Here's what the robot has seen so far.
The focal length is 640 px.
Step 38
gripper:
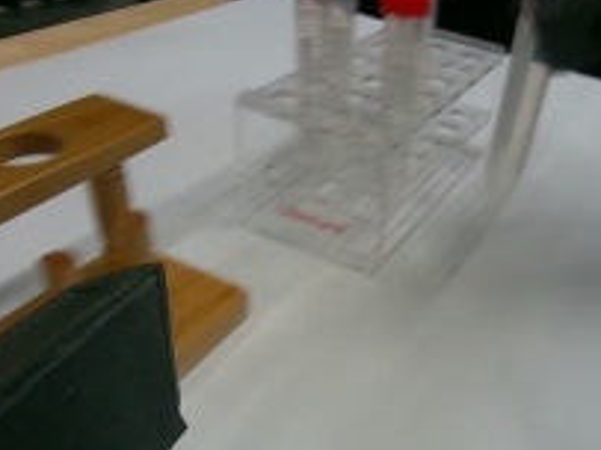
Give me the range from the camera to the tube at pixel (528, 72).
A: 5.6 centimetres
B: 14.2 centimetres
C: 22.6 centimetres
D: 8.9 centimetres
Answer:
C
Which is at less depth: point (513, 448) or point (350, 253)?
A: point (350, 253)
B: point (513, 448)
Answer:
B
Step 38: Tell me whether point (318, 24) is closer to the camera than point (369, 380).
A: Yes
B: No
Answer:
B
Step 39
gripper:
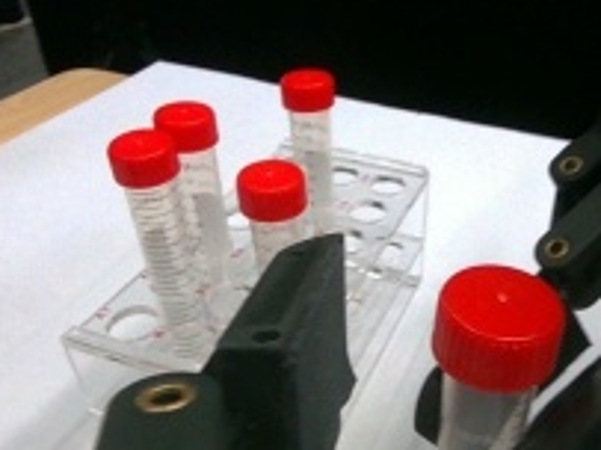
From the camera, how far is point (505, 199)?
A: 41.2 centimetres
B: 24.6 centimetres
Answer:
A
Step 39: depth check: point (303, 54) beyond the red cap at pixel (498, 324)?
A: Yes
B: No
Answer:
A
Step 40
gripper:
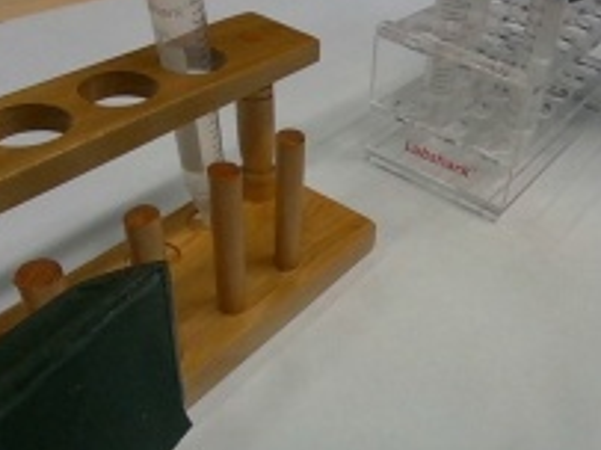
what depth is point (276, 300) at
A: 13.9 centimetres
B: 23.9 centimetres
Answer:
B
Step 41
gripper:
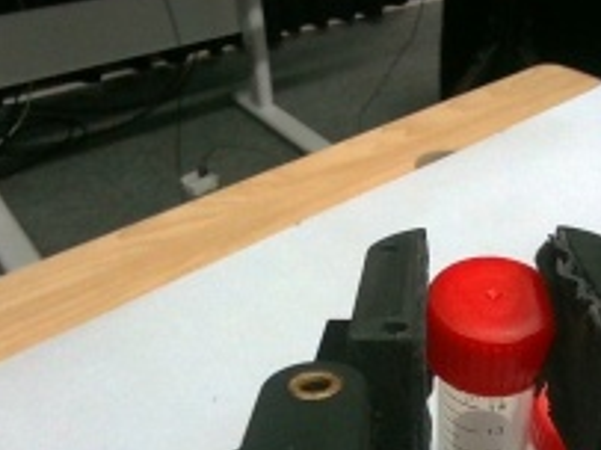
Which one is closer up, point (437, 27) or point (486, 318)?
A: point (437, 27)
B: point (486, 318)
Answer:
B
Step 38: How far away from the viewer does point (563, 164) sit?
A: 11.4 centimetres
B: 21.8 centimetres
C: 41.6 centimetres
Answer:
C
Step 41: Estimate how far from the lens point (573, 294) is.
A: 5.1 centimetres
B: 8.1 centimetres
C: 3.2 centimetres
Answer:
B
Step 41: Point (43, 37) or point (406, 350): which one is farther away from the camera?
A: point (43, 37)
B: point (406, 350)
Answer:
A
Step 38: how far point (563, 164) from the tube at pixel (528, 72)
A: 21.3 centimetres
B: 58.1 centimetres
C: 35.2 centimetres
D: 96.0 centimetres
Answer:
A
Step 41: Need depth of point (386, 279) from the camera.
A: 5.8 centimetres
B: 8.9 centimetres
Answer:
B
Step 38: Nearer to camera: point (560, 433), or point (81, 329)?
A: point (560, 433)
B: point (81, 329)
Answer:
B
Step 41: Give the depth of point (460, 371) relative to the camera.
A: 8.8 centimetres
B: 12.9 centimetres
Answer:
A
